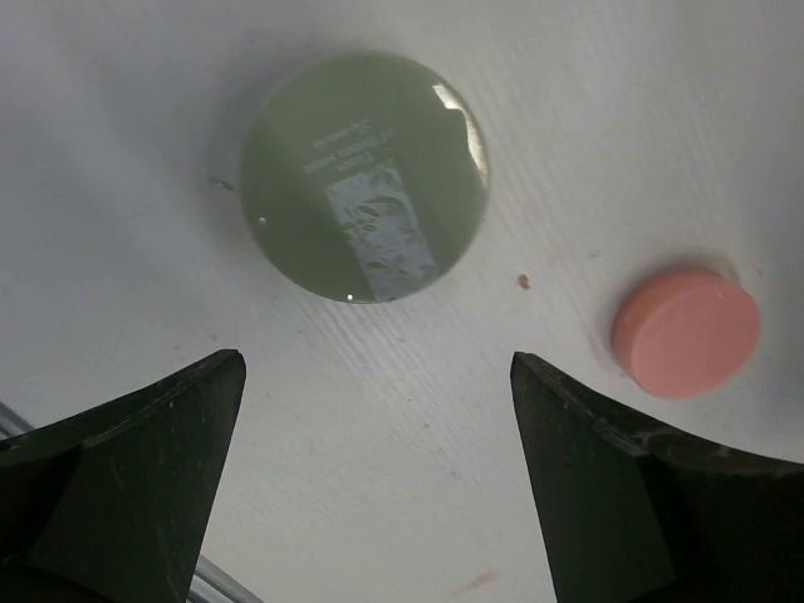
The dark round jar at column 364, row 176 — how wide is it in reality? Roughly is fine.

7cm, roughly.

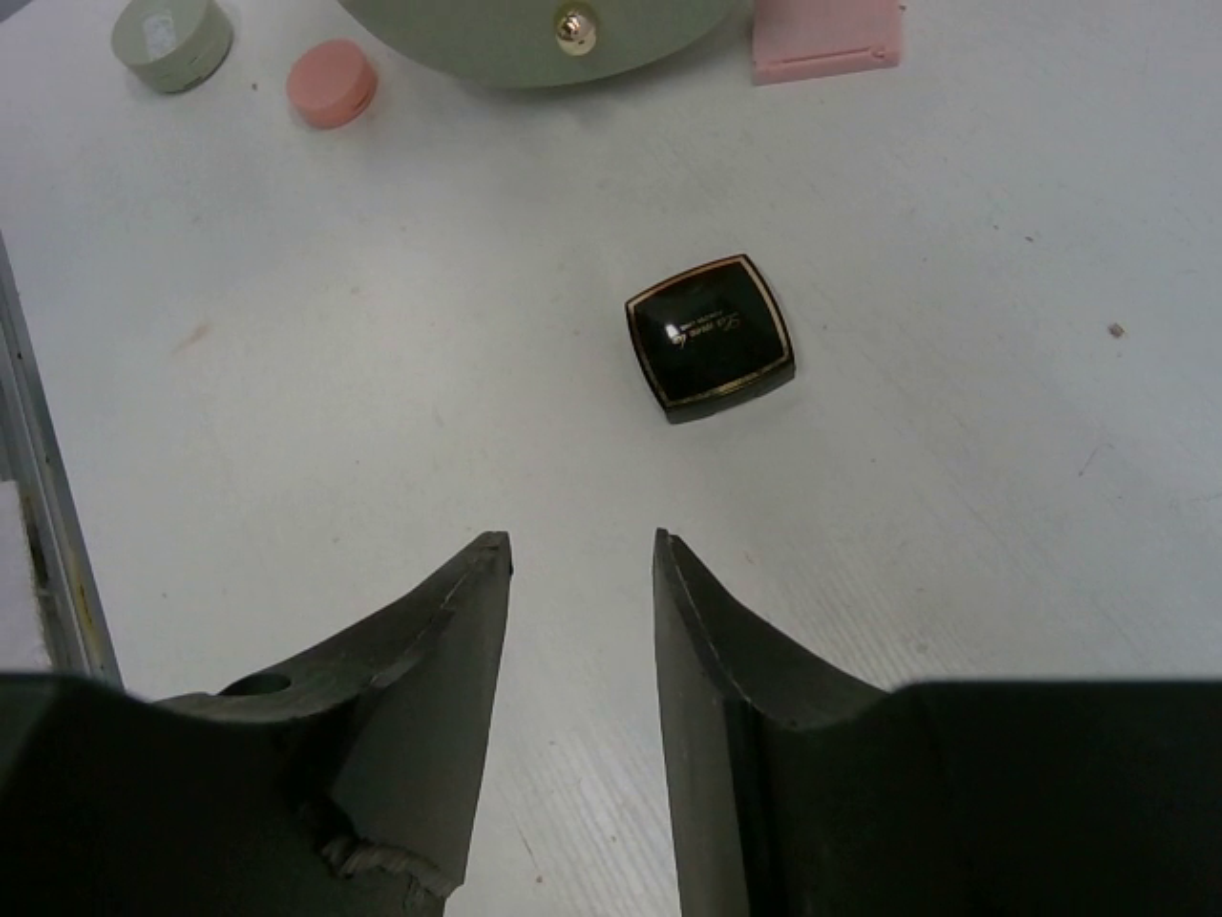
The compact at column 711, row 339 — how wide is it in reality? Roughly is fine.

7cm, roughly.

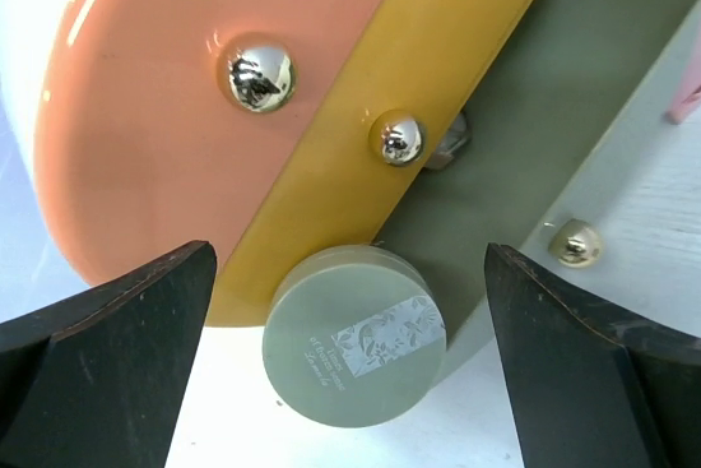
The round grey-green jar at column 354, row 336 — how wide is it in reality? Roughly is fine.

7cm, roughly.

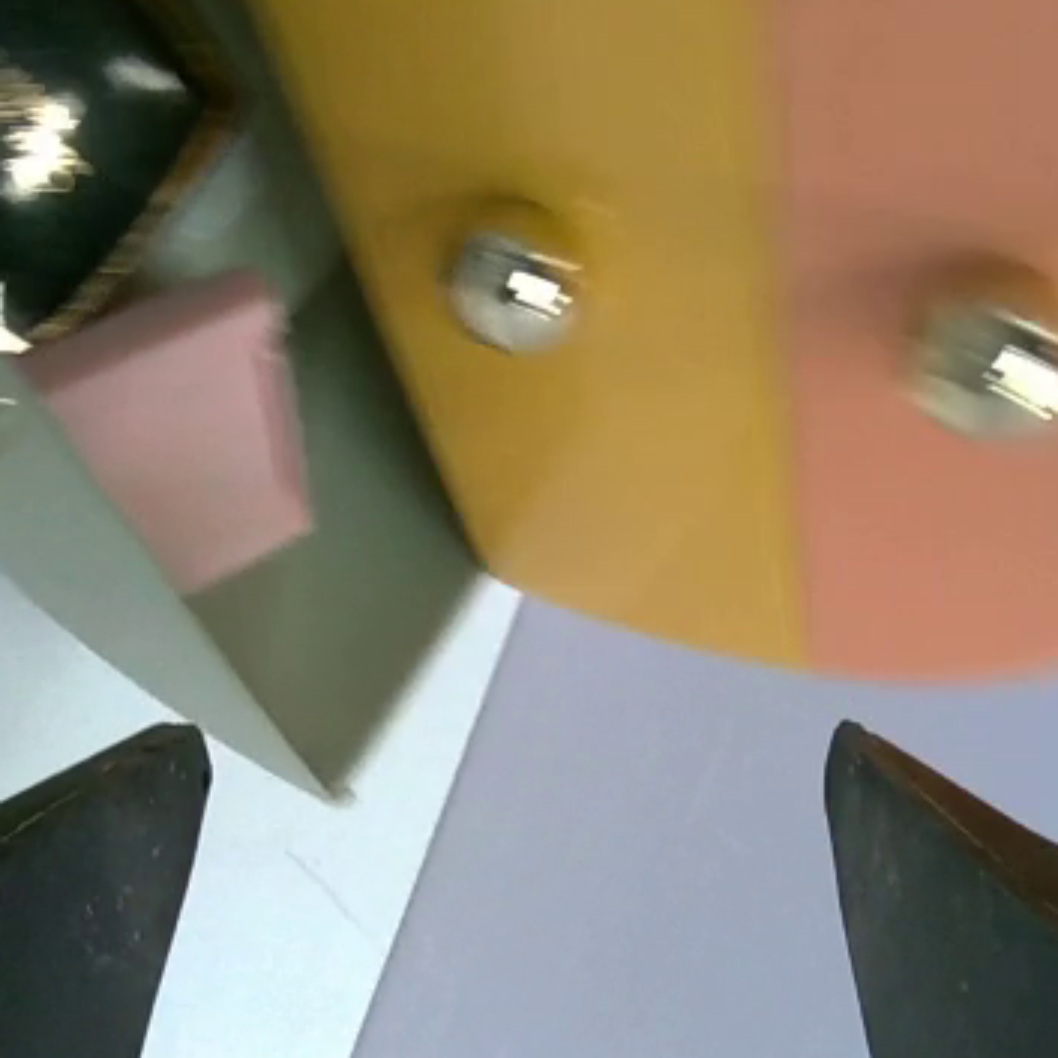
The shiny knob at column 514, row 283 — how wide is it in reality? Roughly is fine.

2cm, roughly.

